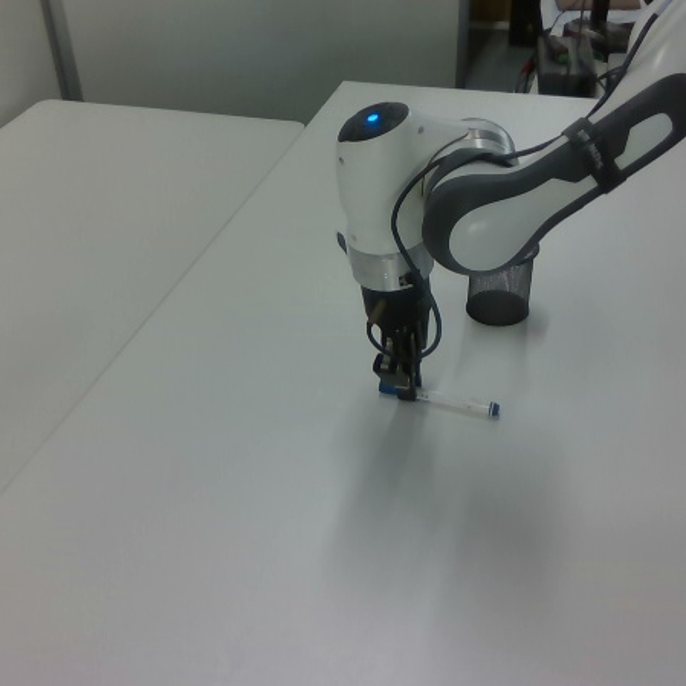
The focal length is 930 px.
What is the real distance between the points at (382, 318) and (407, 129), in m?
0.217
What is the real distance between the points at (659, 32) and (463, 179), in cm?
20.0
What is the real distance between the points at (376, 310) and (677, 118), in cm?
35.3
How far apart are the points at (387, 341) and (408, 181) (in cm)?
19.9
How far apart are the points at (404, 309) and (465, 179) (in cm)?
19.6
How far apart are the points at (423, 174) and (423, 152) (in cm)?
2.6
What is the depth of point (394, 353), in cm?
103.3
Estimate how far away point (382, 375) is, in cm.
102.0
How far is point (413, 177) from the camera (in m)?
0.890
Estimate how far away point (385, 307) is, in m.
0.984
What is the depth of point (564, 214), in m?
0.815
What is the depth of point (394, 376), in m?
1.012
